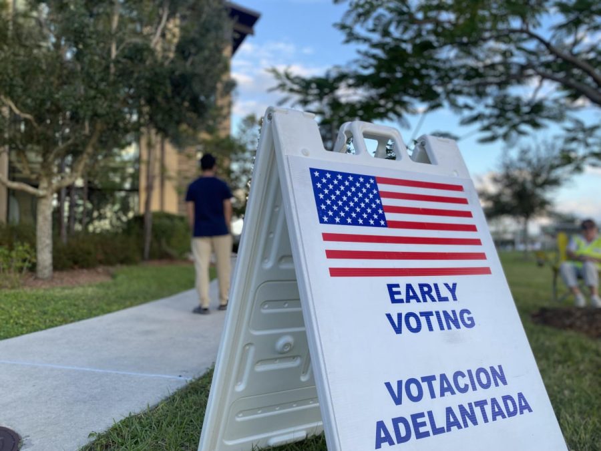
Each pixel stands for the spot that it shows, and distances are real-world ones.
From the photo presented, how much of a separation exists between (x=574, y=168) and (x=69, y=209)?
10.2m

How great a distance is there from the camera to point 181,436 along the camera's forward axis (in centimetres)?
247

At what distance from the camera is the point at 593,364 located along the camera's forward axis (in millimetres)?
4629

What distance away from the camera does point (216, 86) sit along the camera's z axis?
9.20 meters

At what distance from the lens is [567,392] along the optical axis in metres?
3.64

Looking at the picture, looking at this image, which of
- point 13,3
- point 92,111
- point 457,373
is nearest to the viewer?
point 457,373

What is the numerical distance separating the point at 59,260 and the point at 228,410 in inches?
282

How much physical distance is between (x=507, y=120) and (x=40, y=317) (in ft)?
21.2

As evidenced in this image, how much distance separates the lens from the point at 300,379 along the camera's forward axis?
2338 millimetres

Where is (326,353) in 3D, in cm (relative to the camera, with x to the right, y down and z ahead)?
(9, 44, 166)

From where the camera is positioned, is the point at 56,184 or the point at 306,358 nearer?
the point at 306,358

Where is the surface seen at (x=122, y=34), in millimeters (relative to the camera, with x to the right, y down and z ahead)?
(-2634, -2827, 7102)

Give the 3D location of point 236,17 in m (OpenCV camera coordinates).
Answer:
(-1.58, -5.15, 11.91)

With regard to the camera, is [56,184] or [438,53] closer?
[438,53]

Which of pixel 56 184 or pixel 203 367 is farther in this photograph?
pixel 56 184

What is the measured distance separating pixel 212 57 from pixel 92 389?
7.35m

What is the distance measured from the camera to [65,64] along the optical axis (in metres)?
6.96

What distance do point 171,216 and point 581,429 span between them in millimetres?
12652

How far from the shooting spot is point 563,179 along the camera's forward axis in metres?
27.4

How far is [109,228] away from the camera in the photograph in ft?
41.7

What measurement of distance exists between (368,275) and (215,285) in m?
6.96

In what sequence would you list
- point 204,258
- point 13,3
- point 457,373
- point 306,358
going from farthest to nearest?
point 13,3
point 204,258
point 306,358
point 457,373

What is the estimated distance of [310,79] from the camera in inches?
234
